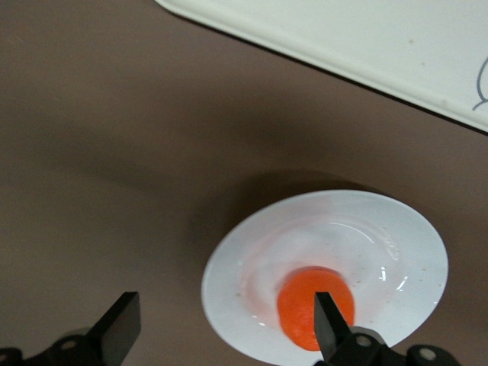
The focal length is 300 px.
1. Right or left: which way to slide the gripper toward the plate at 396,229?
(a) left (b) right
(b) right
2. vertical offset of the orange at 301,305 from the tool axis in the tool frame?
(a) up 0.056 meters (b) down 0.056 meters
(b) down 0.056 meters
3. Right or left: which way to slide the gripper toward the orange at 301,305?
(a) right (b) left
(a) right
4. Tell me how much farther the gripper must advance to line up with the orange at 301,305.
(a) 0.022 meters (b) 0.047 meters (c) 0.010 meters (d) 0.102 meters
(d) 0.102 meters
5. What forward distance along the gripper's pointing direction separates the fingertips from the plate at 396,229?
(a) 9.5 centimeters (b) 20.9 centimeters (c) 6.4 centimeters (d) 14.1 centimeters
(a) 9.5 centimeters
